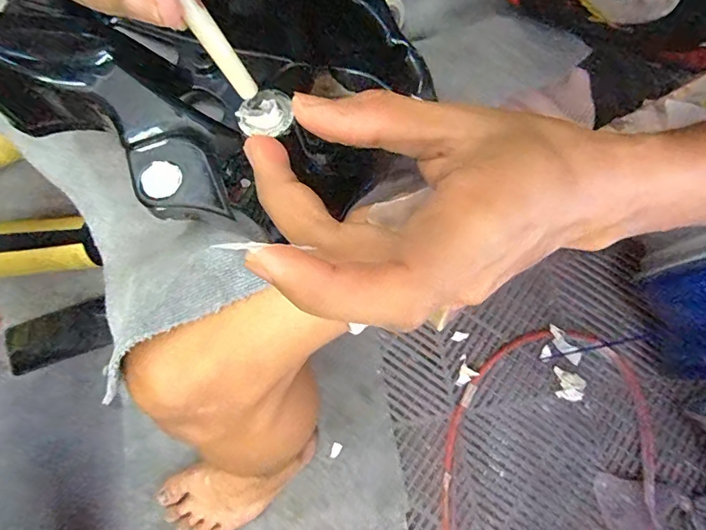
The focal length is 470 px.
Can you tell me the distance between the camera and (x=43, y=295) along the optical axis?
29.53 inches

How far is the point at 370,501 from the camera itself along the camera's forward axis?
680 millimetres

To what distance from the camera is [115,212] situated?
37.7cm

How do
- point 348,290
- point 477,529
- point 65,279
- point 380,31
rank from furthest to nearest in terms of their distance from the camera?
point 65,279, point 477,529, point 380,31, point 348,290

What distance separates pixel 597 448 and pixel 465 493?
0.684 ft

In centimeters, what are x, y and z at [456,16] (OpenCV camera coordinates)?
(7.2, -17.3, 33.0)

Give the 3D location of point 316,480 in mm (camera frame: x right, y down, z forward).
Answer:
(-53, 313, 688)

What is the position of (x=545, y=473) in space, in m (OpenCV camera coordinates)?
(0.281, 0.304, 0.689)

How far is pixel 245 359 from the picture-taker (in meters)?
0.270

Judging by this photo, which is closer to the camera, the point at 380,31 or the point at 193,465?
the point at 380,31

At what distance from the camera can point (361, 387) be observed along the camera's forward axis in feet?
2.333

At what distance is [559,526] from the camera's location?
0.668 m

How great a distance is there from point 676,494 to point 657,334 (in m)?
0.277

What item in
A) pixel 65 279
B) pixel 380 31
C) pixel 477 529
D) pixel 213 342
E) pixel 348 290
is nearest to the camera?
pixel 348 290

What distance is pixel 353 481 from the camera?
0.688m

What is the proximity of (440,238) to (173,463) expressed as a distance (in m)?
0.706

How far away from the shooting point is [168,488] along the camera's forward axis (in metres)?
0.678

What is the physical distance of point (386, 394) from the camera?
0.713 meters

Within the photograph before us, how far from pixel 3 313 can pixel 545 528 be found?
0.882m

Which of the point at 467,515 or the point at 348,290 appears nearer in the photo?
the point at 348,290

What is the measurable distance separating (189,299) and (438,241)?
174mm

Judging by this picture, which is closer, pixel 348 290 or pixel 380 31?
pixel 348 290

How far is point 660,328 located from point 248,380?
512 mm
